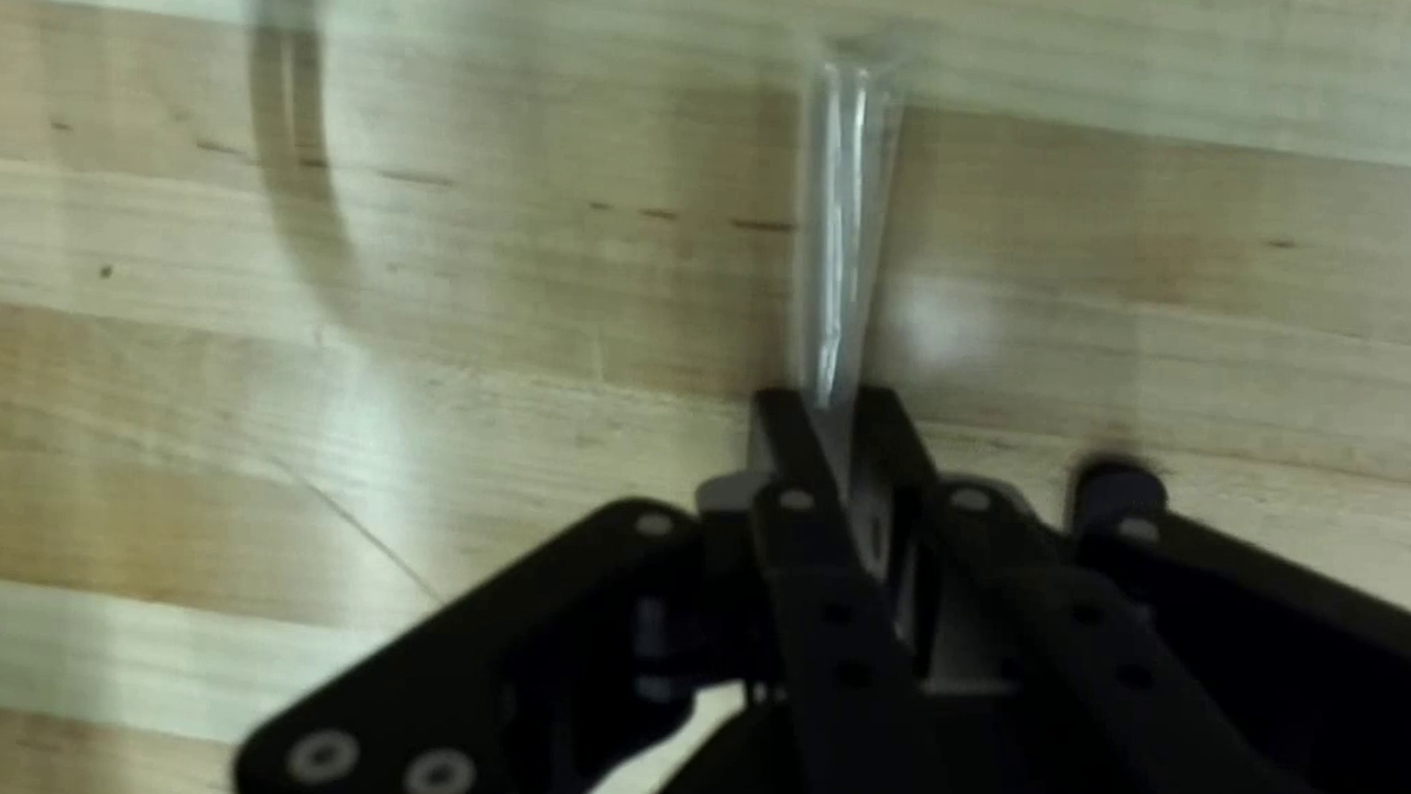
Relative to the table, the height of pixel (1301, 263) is 0.0 cm.
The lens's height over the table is 17.1 cm.
